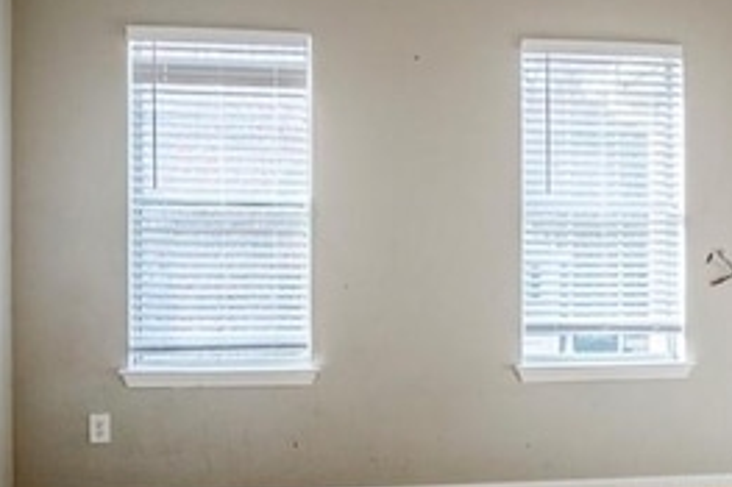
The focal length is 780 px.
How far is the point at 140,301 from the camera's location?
350 centimetres

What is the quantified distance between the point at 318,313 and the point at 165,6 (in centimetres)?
151

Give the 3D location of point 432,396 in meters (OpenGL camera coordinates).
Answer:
(0.31, -0.72, -3.56)

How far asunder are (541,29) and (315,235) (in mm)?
1431

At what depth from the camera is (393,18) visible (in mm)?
3659

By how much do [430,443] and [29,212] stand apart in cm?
205

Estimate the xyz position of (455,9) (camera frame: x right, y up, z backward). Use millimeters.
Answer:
(417, 1060, -3687)

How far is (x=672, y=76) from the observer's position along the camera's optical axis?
3.79 m

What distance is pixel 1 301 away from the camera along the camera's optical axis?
3.34 m

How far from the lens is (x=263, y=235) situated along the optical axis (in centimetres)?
354

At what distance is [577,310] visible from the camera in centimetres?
367

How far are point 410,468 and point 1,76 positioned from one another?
8.05 feet

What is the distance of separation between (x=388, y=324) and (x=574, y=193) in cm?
108

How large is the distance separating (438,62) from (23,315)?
216 cm

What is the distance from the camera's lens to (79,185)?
3492 millimetres

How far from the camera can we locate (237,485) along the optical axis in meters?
3.47

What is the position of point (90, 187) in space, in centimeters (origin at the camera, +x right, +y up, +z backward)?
(-120, 23, -349)

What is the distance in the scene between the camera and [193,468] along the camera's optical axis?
3456 millimetres
